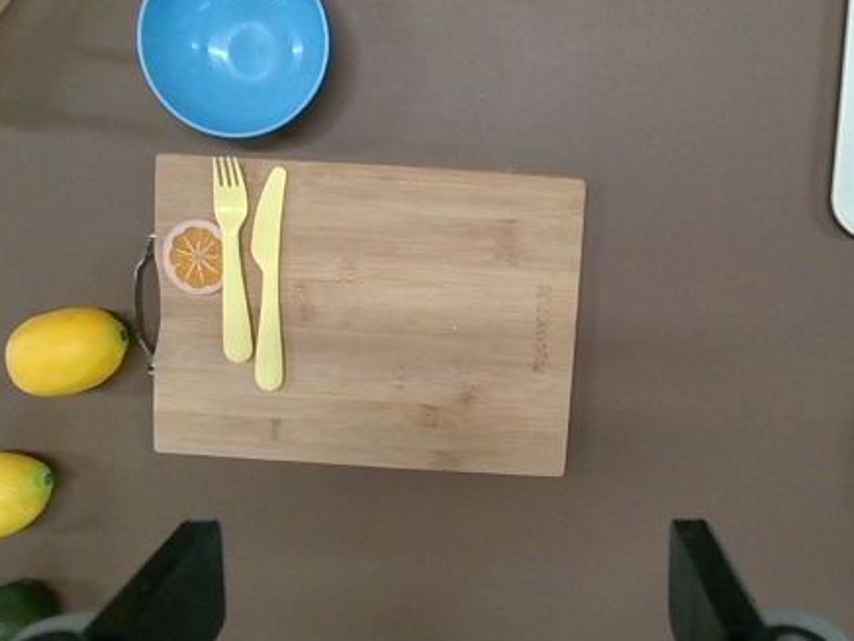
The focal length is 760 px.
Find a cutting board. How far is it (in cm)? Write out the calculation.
Location: (431, 281)
Edges: (161, 302), (573, 329)
Span in pixels = √((573 - 161)² + (329 - 302)²) = 413 px
Physical span ≈ 32.2 cm
Distance from the camera = focal length · physical span / span in pixels = 760 · 32.2 / 413 = 59.3 cm
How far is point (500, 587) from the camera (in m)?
0.630
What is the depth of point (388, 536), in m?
0.625
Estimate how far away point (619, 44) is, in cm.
58.3
